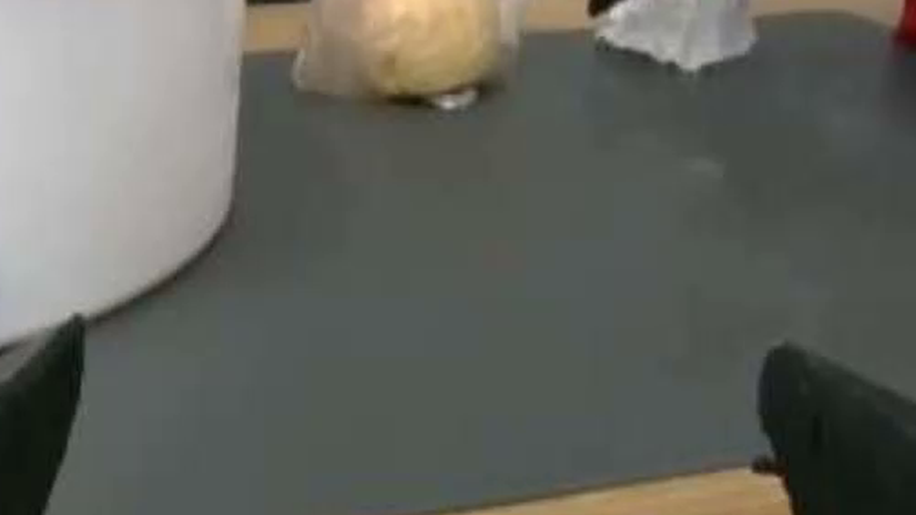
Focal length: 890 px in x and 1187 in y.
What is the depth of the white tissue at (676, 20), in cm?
48.7
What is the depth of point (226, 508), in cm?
20.9
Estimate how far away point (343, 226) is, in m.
0.331
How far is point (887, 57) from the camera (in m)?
0.502
